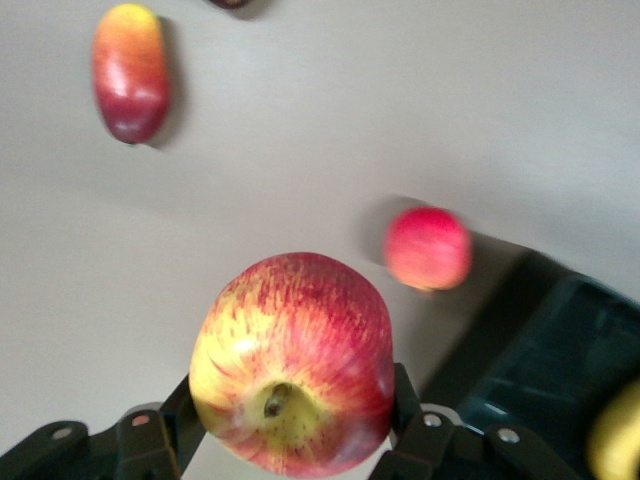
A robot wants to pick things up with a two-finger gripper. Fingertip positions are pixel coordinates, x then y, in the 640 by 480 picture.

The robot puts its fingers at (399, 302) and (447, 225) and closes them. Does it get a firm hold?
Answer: No

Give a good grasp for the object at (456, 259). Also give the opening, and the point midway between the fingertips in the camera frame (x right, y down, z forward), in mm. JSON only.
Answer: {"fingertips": [[379, 262], [471, 228]], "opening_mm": 90, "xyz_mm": [95, 1, 364]}

